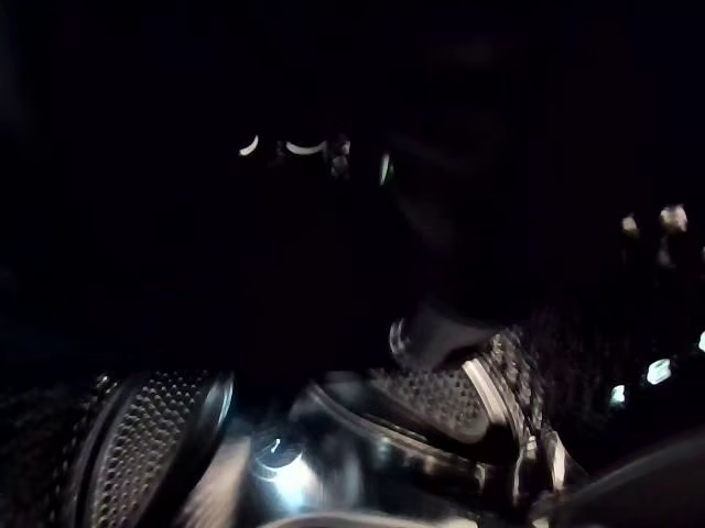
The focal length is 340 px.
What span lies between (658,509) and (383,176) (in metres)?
0.09

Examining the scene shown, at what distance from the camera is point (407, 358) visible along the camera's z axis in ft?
0.32

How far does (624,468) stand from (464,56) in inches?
3.57

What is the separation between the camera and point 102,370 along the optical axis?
8.4 cm

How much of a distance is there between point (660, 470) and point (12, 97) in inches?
6.18

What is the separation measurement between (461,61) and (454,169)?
0.02 m

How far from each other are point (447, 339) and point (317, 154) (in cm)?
5.5

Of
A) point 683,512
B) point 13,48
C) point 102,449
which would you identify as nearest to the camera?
point 13,48

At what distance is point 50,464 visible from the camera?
3.71 inches

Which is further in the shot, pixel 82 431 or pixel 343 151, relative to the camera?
pixel 82 431

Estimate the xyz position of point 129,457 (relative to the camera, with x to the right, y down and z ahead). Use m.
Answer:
(-0.071, 0.053, 0.107)

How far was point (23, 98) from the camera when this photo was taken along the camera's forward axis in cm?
7.1

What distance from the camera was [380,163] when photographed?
76 mm

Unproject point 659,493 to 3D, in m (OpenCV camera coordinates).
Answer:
(0.064, 0.045, 0.073)

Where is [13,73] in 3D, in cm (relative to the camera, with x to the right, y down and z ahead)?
(-6.6, -4.1, 6.4)

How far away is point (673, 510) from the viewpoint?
0.241 ft

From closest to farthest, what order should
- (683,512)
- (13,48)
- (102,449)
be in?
(13,48), (683,512), (102,449)

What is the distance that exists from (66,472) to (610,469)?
0.14m

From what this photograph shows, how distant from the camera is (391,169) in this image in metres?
0.07

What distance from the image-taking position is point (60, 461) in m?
0.10

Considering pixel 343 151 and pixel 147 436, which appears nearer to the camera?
pixel 343 151

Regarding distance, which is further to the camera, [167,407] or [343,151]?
[167,407]

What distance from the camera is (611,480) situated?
77 mm
